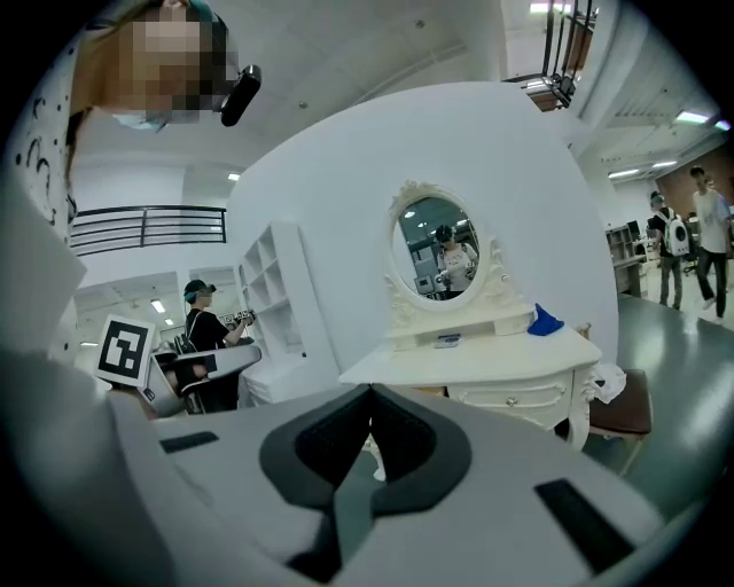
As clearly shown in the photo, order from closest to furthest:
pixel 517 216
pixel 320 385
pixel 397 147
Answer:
pixel 517 216
pixel 397 147
pixel 320 385

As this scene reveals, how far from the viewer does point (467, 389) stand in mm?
473

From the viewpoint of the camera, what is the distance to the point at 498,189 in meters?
0.64

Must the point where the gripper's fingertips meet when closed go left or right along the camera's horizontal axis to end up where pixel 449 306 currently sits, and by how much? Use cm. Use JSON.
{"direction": "right", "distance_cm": 41.7}

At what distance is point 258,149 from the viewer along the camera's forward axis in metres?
3.10

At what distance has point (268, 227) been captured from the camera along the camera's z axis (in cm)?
128.0

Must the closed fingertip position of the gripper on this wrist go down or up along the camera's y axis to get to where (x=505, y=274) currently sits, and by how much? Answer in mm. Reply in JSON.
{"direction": "up", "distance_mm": 153}

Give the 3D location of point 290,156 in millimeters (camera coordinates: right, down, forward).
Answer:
(-815, -1456, 1427)

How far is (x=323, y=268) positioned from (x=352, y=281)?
0.30 meters

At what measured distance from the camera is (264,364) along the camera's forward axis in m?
1.43

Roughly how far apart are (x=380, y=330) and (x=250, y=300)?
56.69 inches

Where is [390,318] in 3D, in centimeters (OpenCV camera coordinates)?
(13.3, 13.7, 107.0)

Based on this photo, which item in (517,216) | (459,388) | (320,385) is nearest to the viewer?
(459,388)

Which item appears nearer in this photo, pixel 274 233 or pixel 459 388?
pixel 459 388

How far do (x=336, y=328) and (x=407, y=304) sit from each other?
0.65 meters

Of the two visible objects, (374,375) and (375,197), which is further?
(375,197)

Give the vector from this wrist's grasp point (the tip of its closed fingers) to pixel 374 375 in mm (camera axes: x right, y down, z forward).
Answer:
(30, 289, 603)

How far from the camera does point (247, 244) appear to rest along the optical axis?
2157 millimetres

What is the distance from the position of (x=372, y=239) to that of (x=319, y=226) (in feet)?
1.71

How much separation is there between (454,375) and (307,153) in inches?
76.92

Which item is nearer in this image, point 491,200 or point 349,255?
point 491,200

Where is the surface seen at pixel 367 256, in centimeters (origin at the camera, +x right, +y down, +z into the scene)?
(-1.0, -25.8, 109.8)

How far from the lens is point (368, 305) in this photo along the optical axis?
1.15 meters

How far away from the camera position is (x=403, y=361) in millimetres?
759

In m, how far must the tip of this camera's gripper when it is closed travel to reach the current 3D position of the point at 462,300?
0.84

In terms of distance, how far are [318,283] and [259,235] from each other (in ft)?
2.37

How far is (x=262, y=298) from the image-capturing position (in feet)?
5.52
